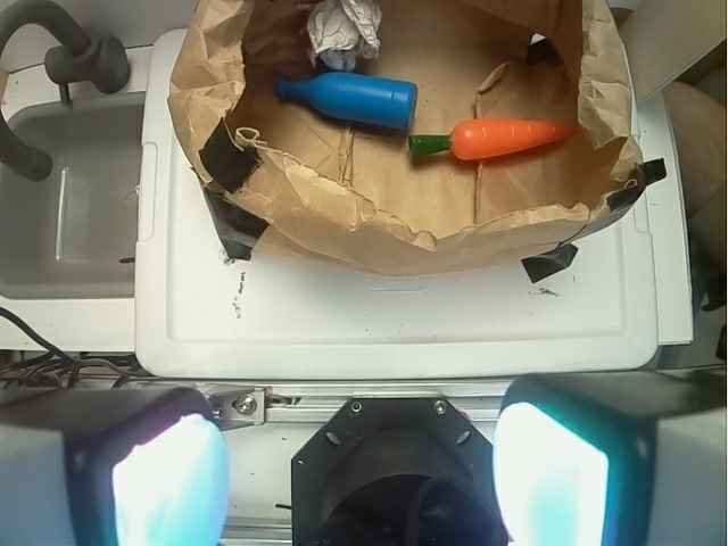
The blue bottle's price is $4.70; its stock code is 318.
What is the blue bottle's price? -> $4.70
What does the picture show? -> An open brown paper bag holding a few objects, including a toy carrot and a blue bottle, sits on a white plastic lid beside a grey sink, with parts of a gripper at the bottom.
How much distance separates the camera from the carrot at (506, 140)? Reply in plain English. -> The distance from the camera to the carrot at (506, 140) is 271 millimetres.
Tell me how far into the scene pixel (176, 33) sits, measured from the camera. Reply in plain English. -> From the lens, pixel (176, 33) is about 314 millimetres away.
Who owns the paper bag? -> Can't tell from the photo.
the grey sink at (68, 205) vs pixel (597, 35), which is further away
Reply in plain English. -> Measured from the camera, the farther of the grey sink at (68, 205) and pixel (597, 35) is the grey sink at (68, 205).
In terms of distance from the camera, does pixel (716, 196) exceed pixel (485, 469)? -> yes
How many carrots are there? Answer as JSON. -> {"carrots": 1}
